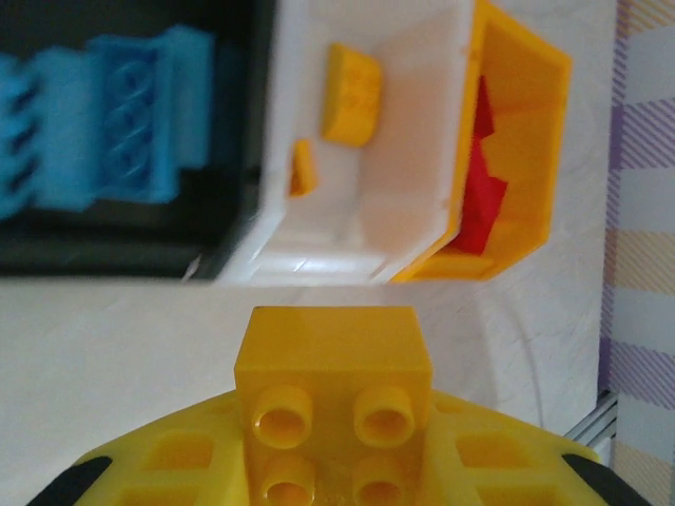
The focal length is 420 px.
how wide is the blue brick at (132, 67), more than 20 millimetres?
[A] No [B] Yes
[B]
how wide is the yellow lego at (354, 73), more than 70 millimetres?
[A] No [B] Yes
[A]
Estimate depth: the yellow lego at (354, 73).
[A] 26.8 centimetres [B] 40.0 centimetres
[A]
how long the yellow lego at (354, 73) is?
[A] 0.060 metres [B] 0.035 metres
[A]
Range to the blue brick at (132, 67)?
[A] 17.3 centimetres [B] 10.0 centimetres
[A]
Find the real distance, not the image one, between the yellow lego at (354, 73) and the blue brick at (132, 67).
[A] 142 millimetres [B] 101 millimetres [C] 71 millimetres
[A]
